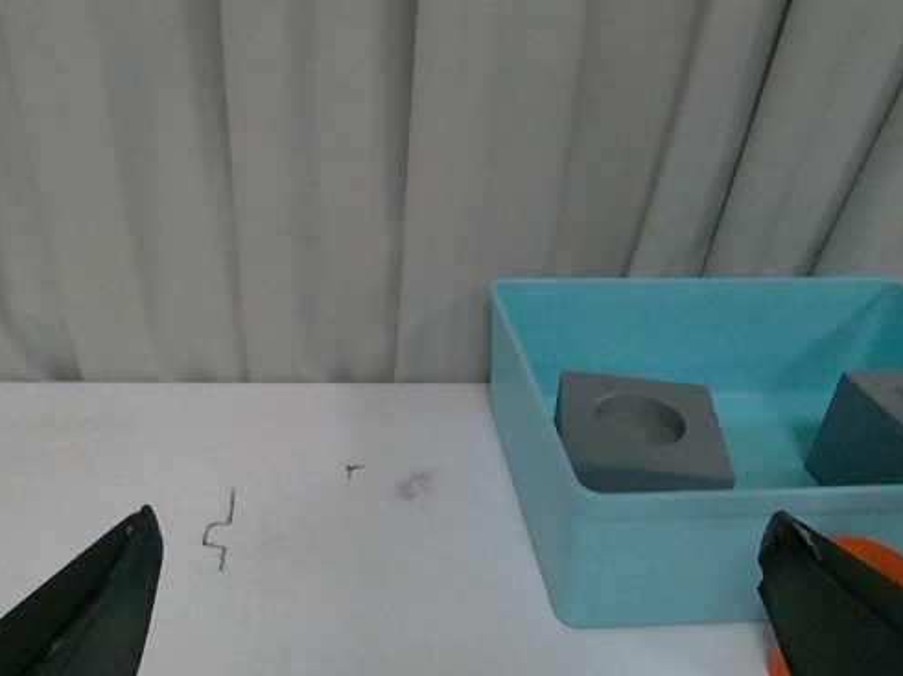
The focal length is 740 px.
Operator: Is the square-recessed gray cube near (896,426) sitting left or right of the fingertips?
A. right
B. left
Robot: A.
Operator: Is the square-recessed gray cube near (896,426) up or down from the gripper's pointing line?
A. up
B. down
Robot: B.
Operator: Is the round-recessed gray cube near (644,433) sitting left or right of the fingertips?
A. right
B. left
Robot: A.
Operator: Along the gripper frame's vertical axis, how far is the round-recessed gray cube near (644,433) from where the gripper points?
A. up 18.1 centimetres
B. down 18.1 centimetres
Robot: B.
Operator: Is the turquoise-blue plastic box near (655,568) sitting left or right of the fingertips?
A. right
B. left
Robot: A.
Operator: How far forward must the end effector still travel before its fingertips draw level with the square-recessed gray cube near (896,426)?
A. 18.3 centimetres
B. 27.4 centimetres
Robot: B.
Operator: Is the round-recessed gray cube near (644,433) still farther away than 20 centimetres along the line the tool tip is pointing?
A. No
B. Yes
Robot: B.
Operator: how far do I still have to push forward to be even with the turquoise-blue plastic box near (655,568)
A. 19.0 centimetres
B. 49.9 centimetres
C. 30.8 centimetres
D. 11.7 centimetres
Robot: A.
